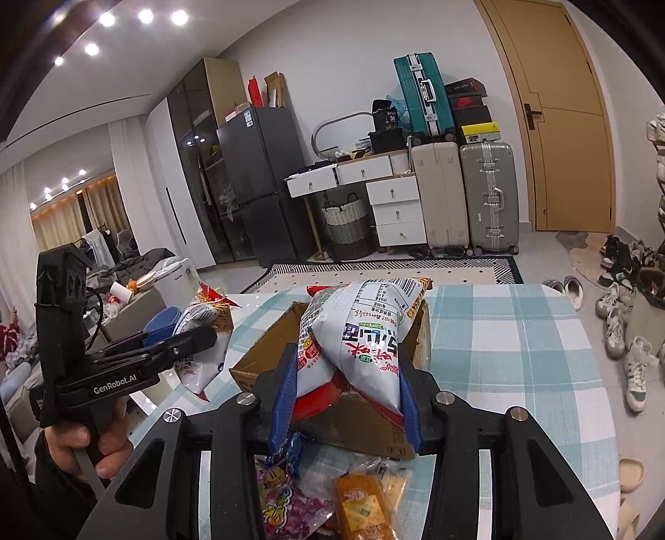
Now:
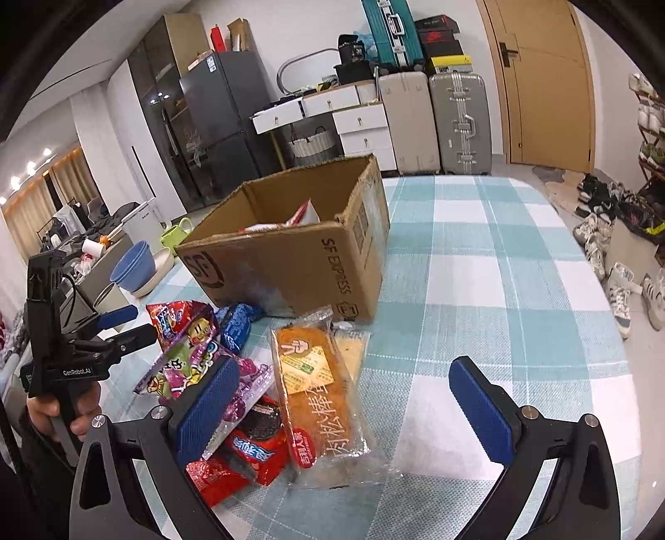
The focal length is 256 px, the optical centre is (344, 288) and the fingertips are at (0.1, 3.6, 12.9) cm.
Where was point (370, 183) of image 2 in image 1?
[423, 339]
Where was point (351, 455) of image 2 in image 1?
out of view
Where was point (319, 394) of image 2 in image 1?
[374, 530]
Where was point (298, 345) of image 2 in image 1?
[357, 495]
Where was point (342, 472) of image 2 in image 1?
out of view
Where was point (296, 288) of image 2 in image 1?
[351, 435]
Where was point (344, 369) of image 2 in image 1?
[389, 503]
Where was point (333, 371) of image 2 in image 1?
[384, 512]
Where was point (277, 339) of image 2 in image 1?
[338, 487]
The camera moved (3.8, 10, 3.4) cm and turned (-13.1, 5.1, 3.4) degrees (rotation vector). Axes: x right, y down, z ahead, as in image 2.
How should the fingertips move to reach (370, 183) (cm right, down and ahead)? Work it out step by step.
Match in image 1: (423, 339)
Lens distortion: too large to triangulate
Depth ~ 25.0 cm
Right of the camera ~ 2.7 cm
Down from the camera ~ -10.9 cm
Offset = (right, down, depth) - fingertips = (2.7, -10.9, 25.0) - (0.1, 3.6, 12.9) = (2.6, -14.5, 12.1) cm
Is that point where the fingertips would close? no
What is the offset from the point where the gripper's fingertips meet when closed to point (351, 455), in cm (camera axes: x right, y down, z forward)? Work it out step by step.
Match in image 1: out of view, so can't triangulate
Depth ~ 12.4 cm
Right of the camera ~ 0.4 cm
Down from the camera ~ 9.6 cm
Offset = (right, down, depth) - fingertips = (0.4, 9.6, 12.4) - (0.1, 3.6, 12.9) = (0.3, 6.0, -0.5) cm
Is that point where the fingertips would close? no
